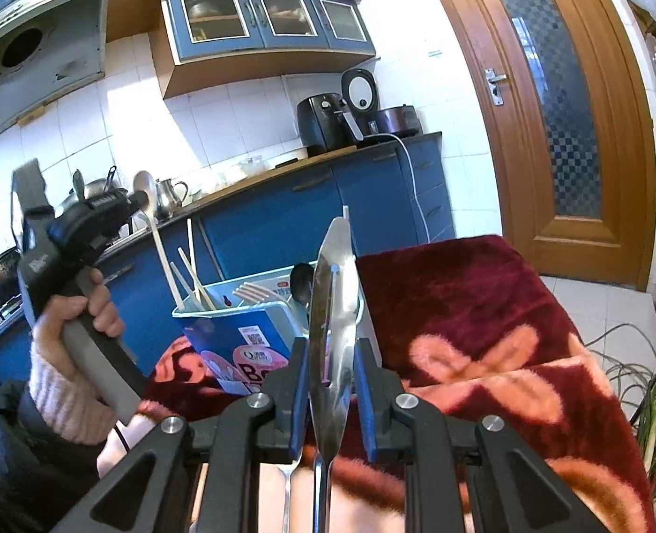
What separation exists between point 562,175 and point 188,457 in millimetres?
1467

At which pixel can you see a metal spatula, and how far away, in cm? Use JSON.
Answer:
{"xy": [331, 305], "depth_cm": 12.4}

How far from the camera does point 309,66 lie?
1257 millimetres

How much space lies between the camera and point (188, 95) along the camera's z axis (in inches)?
39.91

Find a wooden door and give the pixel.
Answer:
(559, 127)

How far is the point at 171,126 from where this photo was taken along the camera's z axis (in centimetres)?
99.7

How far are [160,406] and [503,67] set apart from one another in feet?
5.141

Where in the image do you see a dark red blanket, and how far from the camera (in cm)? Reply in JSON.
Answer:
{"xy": [470, 314], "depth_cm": 29.5}

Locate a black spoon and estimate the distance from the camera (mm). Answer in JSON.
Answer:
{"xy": [302, 281], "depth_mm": 261}

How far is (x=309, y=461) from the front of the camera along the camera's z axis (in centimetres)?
18.8

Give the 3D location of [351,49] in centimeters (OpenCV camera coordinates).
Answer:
(11.9, -112.1, 117.0)

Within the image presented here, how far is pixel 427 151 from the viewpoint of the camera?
1284 millimetres

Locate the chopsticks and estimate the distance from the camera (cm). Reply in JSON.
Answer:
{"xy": [192, 273], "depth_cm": 31.1}

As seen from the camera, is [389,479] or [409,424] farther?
[389,479]

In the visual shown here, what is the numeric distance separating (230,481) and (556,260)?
1.546 meters

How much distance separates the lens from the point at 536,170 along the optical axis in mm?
1009

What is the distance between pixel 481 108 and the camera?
105.7cm

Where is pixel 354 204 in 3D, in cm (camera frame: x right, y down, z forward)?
(9.2, -22.0, 100.7)

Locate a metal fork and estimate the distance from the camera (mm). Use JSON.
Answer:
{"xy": [286, 502], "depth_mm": 156}

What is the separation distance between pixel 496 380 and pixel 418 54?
1559 mm

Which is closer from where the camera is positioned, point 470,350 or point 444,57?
point 470,350

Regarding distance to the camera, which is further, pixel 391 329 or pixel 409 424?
pixel 391 329

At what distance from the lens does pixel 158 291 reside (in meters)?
0.619
